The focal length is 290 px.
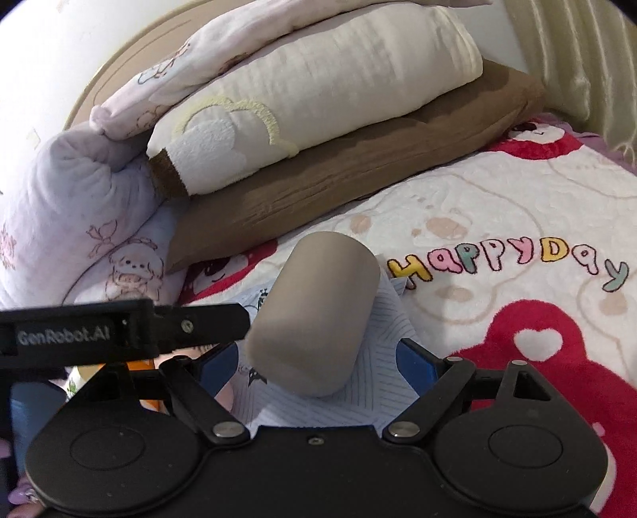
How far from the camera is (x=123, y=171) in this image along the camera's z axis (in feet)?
1.291

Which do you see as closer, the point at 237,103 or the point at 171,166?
the point at 237,103

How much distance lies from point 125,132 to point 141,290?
24.3cm

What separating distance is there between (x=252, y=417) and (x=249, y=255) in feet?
0.934

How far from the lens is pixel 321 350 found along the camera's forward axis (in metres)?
0.172

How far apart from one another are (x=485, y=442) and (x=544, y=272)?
0.238 meters

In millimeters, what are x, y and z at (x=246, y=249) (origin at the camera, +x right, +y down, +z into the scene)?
(-104, -42, 442)

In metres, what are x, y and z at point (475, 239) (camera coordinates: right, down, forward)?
(0.164, -0.038, 0.271)

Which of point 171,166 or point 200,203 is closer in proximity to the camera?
point 171,166

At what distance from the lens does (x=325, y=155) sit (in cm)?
37.3

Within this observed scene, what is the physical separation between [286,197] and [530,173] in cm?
32.9

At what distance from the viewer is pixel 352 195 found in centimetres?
39.3

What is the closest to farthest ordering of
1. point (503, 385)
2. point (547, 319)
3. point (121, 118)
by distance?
point (503, 385), point (547, 319), point (121, 118)

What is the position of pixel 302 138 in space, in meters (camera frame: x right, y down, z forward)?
(-0.016, -0.176, 0.347)

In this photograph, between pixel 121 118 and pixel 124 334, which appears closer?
pixel 124 334

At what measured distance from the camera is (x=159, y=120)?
1.113ft

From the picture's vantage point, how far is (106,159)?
0.350 m

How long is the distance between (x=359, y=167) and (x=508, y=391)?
351 millimetres

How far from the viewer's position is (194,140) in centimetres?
31.9

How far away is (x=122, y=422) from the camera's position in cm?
5.1

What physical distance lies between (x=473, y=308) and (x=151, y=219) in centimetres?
49.3

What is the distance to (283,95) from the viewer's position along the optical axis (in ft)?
0.992

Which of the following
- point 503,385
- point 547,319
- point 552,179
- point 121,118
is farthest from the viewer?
point 121,118
